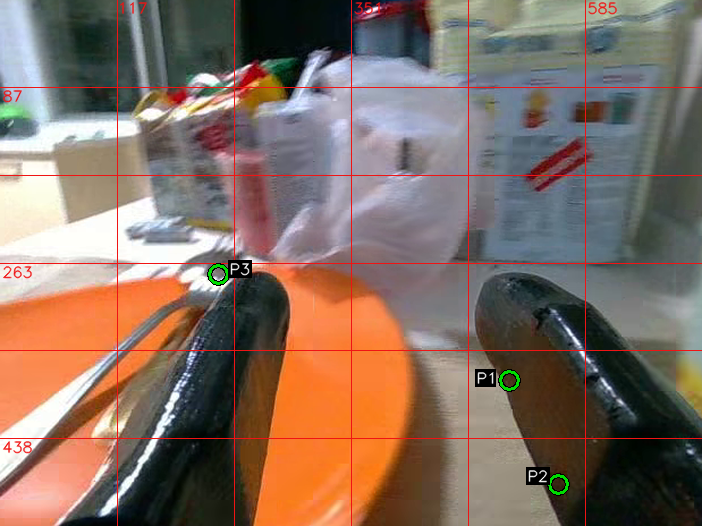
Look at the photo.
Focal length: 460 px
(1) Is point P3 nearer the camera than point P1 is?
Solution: no
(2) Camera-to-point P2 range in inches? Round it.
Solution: 3
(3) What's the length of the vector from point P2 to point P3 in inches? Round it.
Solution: 9
